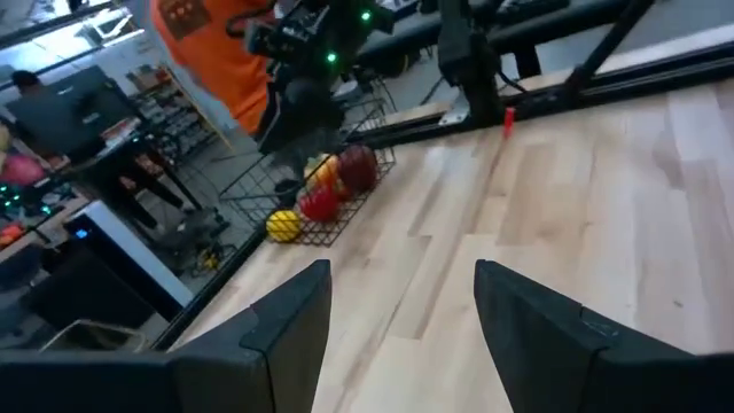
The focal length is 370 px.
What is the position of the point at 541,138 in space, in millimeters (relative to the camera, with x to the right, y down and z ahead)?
(262, -110, 565)

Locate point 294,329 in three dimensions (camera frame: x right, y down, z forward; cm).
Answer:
(-1.5, 2.3, 7.1)

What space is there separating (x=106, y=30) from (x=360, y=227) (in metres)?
5.995

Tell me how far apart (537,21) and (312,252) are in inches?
27.98

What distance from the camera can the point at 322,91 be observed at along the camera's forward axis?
374 millimetres

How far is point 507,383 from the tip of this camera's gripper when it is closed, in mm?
39

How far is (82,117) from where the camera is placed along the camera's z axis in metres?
2.717

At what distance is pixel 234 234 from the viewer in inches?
122.79

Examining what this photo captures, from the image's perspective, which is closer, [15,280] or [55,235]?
[55,235]

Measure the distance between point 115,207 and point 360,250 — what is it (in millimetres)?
3431

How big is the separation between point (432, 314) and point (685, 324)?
208mm

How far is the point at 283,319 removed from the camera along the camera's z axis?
69 mm

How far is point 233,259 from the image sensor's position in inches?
26.29

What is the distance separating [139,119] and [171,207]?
127.9 centimetres

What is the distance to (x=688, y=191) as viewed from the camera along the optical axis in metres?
0.370

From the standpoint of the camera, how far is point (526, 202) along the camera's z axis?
18.30 inches

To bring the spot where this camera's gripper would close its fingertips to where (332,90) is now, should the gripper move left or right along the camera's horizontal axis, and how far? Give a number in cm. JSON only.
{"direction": "left", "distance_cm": 5.4}

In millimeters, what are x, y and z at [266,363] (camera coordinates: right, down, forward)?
(-16, 24, 58)

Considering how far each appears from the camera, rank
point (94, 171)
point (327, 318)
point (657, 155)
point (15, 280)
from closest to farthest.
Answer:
1. point (327, 318)
2. point (657, 155)
3. point (94, 171)
4. point (15, 280)

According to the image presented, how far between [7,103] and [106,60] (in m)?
2.917

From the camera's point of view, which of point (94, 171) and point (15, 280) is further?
point (15, 280)

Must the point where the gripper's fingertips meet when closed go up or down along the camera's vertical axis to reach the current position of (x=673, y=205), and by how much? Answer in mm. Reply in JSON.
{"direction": "up", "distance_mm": 23}

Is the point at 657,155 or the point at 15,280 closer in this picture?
the point at 657,155

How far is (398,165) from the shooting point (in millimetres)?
710

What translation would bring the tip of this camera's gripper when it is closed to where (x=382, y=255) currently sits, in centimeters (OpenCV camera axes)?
(0.6, 4.3, 40.3)

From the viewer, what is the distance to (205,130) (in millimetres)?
5788

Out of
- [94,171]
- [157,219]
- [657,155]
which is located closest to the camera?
[657,155]
